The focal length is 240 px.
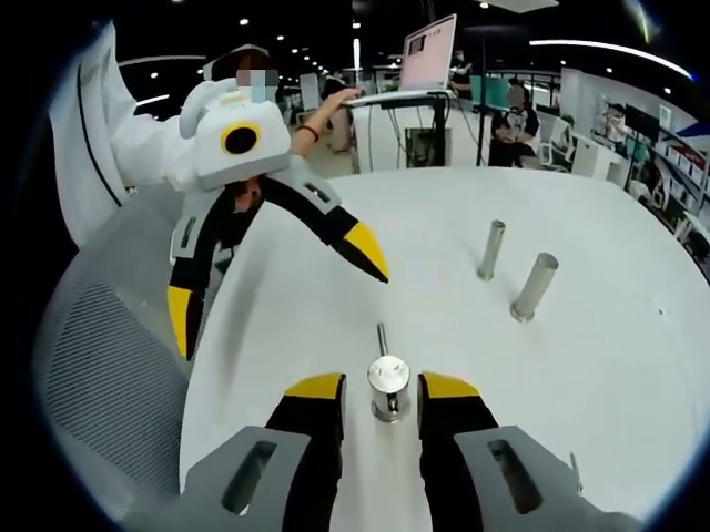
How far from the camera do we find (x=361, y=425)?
0.444 feet

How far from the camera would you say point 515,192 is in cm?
37.3

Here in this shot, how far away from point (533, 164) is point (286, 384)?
99.11 inches

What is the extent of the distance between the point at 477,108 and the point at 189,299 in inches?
77.38

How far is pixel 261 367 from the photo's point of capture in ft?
0.565

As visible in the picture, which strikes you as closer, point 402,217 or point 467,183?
point 402,217

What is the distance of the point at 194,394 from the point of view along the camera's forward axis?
149 millimetres

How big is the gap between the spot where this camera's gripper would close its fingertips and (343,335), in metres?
0.072

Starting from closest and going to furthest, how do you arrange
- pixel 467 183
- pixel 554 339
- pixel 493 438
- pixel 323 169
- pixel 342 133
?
pixel 493 438 < pixel 554 339 < pixel 467 183 < pixel 323 169 < pixel 342 133

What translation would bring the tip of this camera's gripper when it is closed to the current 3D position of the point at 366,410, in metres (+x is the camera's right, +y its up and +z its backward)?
(-0.006, -0.036, -0.017)

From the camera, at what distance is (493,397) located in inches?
5.35

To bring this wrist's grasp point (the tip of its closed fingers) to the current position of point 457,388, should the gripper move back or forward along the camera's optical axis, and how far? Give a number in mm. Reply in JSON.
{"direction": "back", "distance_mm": 43}

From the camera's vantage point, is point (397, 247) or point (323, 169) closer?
point (397, 247)

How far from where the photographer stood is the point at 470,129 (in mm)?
1597

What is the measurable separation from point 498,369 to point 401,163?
201.0 centimetres

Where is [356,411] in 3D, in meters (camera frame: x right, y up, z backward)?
(-0.009, -0.098, -0.143)

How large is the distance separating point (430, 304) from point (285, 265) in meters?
0.172

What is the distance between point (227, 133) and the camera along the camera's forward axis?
0.111 meters

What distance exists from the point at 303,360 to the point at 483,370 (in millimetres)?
143

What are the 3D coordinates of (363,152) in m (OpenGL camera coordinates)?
(-0.056, 1.040, -1.882)

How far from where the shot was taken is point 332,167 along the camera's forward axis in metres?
2.888

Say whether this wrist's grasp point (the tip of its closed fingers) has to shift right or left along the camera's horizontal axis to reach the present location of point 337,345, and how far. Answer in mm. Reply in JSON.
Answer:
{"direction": "left", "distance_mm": 30}

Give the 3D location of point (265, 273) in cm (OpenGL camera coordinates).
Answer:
(-12.5, -0.3, -26.3)

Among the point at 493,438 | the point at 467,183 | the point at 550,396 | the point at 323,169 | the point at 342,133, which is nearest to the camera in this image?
the point at 493,438

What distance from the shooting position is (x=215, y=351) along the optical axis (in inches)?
7.24

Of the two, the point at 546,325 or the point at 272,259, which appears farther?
the point at 272,259

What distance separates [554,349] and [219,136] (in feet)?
0.999
